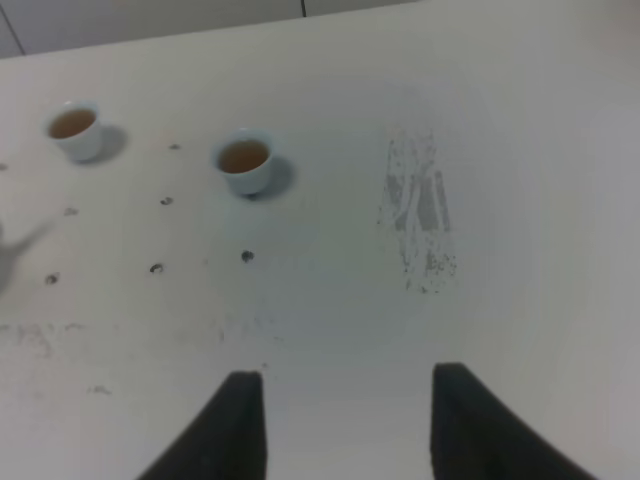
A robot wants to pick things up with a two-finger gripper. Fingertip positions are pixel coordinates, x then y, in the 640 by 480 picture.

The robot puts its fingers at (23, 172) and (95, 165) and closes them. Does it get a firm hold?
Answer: No

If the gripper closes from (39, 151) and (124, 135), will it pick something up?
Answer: Yes

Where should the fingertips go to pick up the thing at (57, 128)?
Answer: [[44, 158], [120, 124]]

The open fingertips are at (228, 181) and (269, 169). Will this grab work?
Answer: No

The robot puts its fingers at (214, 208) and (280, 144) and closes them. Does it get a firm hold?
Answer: Yes

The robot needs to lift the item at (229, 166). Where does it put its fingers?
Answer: [[205, 187], [291, 163]]

